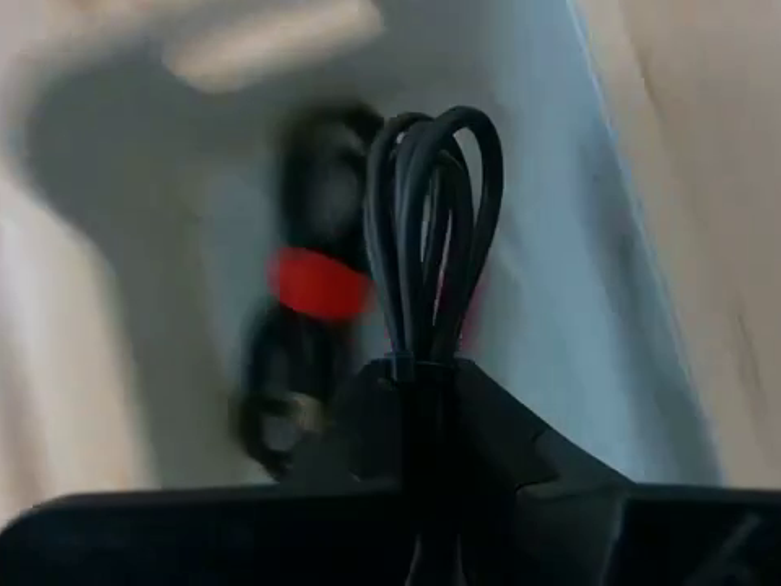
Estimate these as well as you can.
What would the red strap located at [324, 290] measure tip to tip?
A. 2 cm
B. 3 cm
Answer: B
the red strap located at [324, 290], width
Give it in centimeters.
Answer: 2 cm.
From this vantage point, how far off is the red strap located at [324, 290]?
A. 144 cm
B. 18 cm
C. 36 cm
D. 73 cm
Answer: B
